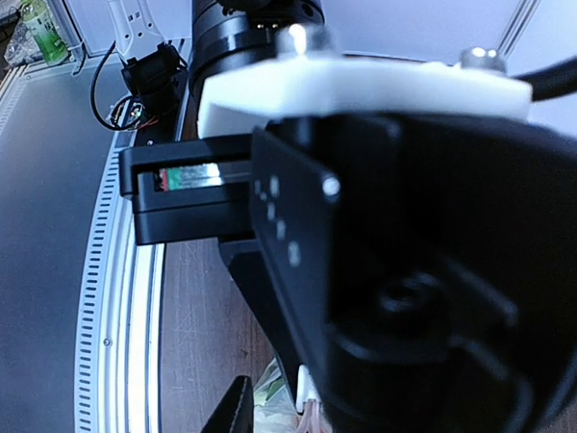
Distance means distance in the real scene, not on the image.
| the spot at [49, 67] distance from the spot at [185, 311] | 0.707 metres |
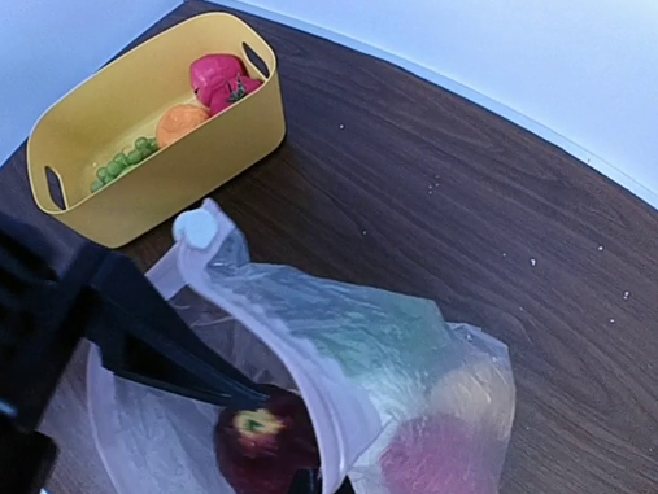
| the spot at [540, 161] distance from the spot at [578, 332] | 0.209 metres |
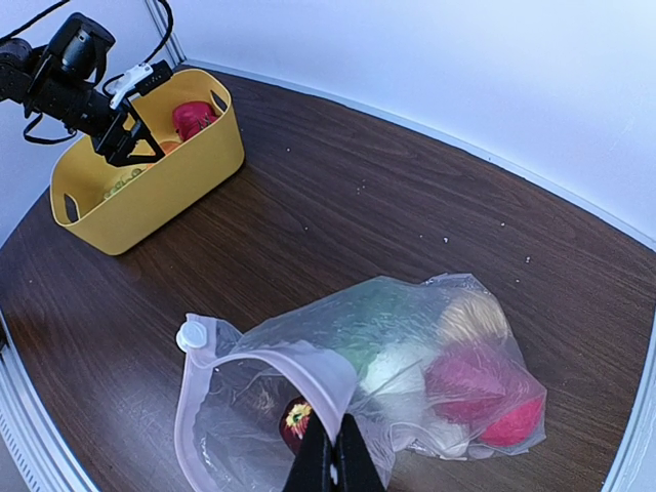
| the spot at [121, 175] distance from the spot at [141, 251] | 0.187 metres |
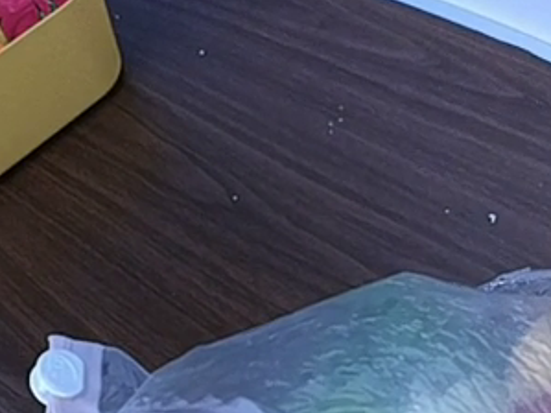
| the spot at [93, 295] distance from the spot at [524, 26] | 0.410 metres |
